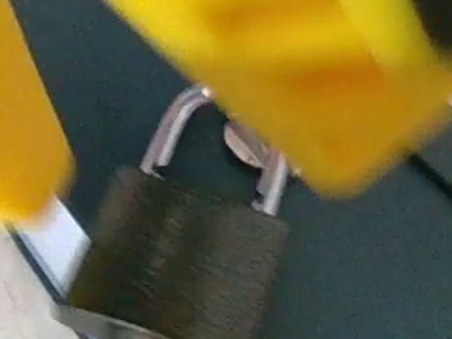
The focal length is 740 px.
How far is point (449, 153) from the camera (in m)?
0.146
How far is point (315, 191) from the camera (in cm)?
14.2
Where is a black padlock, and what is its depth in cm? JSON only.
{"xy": [177, 268], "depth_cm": 11.4}
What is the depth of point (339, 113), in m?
0.063
